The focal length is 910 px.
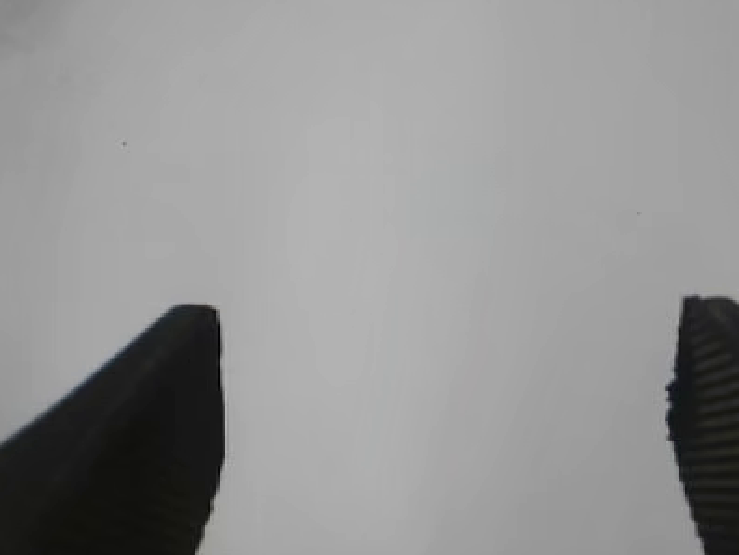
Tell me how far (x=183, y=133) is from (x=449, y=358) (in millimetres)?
175

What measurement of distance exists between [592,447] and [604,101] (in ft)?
0.585

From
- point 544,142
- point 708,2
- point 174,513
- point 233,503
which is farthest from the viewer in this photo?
point 708,2

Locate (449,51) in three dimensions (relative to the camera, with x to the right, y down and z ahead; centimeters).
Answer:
(4.1, -11.8, 46.6)

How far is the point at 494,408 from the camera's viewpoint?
1.213 feet

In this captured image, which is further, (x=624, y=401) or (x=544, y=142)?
(x=544, y=142)

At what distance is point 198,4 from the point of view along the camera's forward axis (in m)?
0.494

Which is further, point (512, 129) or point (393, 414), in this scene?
point (512, 129)

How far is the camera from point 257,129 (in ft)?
1.468

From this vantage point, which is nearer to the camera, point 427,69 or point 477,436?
point 477,436

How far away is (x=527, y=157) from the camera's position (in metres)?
0.429

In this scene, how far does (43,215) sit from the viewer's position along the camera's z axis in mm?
430

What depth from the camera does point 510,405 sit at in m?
0.370

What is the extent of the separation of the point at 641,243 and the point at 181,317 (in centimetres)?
32.2

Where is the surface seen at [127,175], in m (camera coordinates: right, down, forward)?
(-0.112, -0.048, 0.438)

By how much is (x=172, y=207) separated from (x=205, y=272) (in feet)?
0.131

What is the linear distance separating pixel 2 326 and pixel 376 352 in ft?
0.510

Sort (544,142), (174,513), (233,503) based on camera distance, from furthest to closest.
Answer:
(544,142)
(233,503)
(174,513)

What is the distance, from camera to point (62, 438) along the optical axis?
91mm

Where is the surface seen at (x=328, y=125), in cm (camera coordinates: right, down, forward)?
(-2.0, -7.4, 44.6)

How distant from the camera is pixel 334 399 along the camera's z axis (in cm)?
37.6

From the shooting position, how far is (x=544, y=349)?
38.0cm

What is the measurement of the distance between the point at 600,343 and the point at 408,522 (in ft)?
0.348
